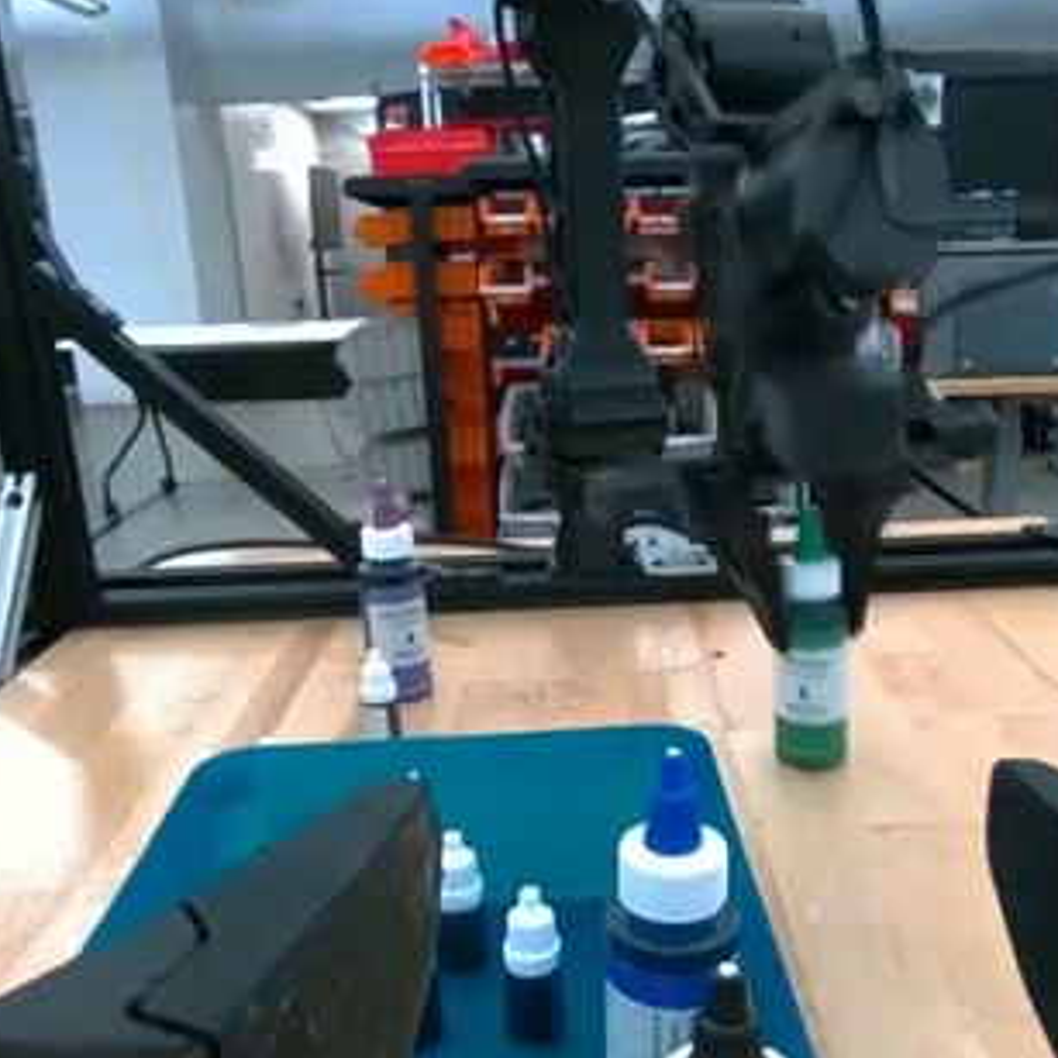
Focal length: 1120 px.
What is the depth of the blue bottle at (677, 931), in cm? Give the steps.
Physical size: about 3.3 cm
Opposite edges: (607, 928), (734, 934)
Size in the image = sqrt((734 - 607)^2 + (934 - 928)^2) = 127 px
Distance from the camera = focal length * physical size / size in the image = 1120 * 3.3 / 127 = 29.1 cm
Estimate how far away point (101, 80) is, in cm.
419.7
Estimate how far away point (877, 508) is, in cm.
48.4
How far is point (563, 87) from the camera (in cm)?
64.7
